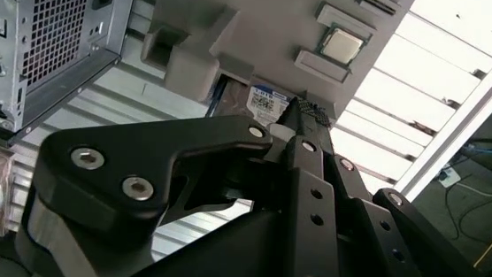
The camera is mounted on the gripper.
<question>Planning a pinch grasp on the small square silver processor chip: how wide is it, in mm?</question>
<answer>about 33 mm</answer>
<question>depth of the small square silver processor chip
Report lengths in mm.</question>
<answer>about 338 mm</answer>
